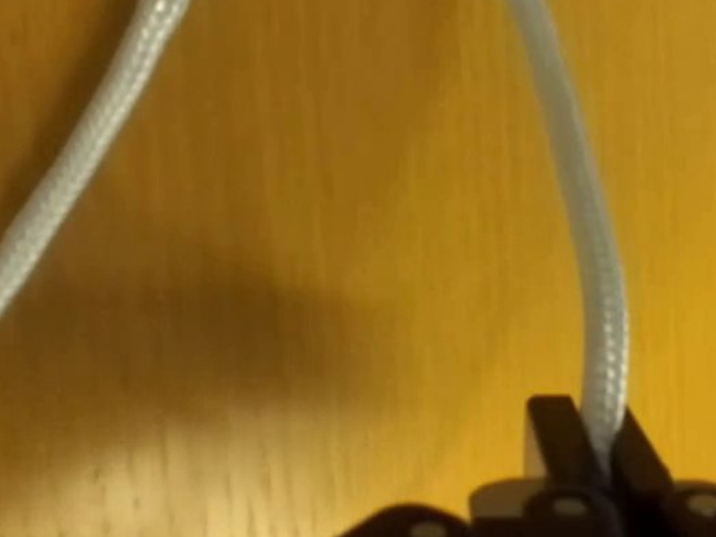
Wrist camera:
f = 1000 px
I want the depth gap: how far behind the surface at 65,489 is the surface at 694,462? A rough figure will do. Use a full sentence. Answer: In this image, the surface at 694,462 is behind the surface at 65,489 by roughly 9 cm.
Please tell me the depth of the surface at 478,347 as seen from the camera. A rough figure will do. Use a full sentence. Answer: Measured from the camera, the surface at 478,347 is 22 cm away.
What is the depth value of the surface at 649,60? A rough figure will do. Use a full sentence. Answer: The range from the camera to the surface at 649,60 is 24 cm.
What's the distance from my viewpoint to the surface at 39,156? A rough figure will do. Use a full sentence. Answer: The surface at 39,156 sits 17 cm from the camera.
